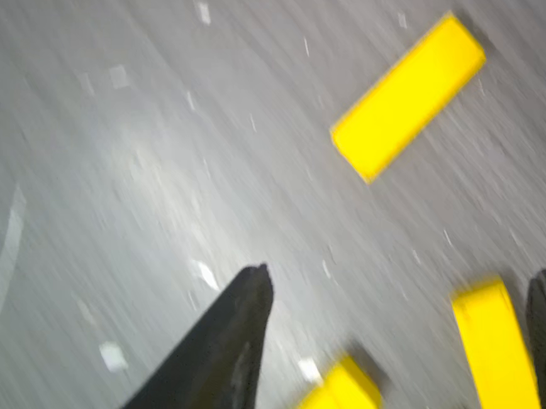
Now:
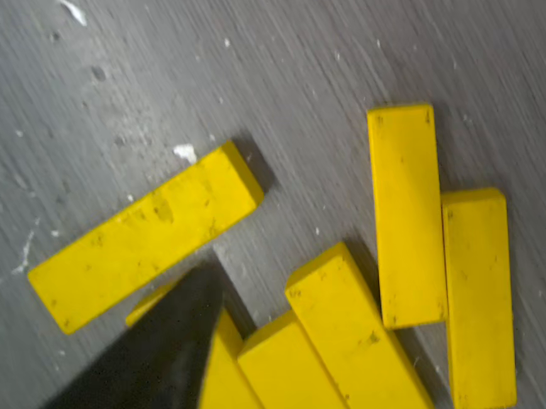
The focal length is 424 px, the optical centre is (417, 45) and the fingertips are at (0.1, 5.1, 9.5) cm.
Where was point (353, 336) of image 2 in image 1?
out of view
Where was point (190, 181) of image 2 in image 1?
[322, 402]
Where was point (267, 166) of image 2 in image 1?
[378, 369]
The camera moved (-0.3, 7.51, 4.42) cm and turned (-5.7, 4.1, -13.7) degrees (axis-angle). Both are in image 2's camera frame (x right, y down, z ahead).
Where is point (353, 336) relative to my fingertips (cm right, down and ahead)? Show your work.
In image 1: out of view, so can't triangulate
Depth ~ 18.4 cm
Right of the camera ~ -2.8 cm
Down from the camera ~ 11.8 cm
From the fingertips = (right, down, depth) - fingertips = (-2.8, 11.8, 18.4) - (0.1, 5.1, 9.5) = (-2.9, 6.7, 8.9) cm
Between the fingers? no
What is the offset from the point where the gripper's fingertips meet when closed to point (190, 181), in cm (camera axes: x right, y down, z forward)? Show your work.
In image 1: (322, 402)
Lens distortion: small, but non-square pixels can throw off triangulation
Depth ~ 17.4 cm
Right of the camera ~ -9.3 cm
Down from the camera ~ 5.2 cm
From the fingertips = (right, down, depth) - fingertips = (-9.3, 5.2, 17.4) - (0.1, 5.1, 9.5) = (-9.4, 0.1, 7.9) cm
Between the fingers? no
